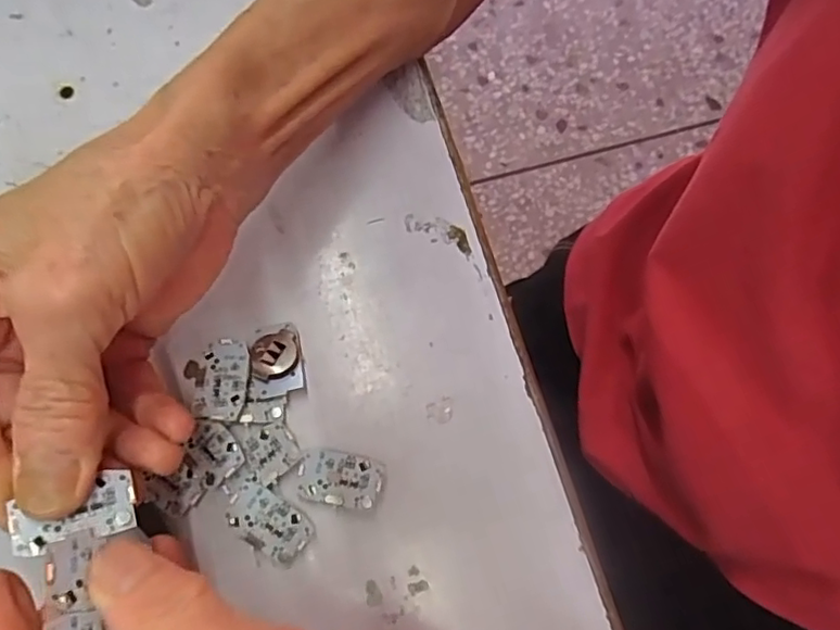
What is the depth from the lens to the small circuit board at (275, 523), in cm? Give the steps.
Edge pixels: (233, 495), (305, 548)
Actual span across the line of sight ≈ 3.1 cm
Span in pixels = √((305 - 233)² + (548 - 495)²) = 89 px
Focal length ≈ 650 px
Depth = focal length × actual span / span in pixels = 650 × 3.1 / 89 = 22.6 cm
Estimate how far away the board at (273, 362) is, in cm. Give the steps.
Edge pixels: (276, 325), (276, 398)
Actual span across the line of sight ≈ 2.7 cm
Span in pixels = 398 - 325 = 73 px
Depth = focal length × actual span / span in pixels = 650 × 2.7 / 73 = 24.0 cm
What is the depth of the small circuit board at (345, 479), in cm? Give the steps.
Edge pixels: (297, 469), (382, 488)
Actual span across the line of sight ≈ 3.1 cm
Span in pixels = √((382 - 297)² + (488 - 469)²) = 87 px
Depth = focal length × actual span / span in pixels = 650 × 3.1 / 87 = 23.2 cm
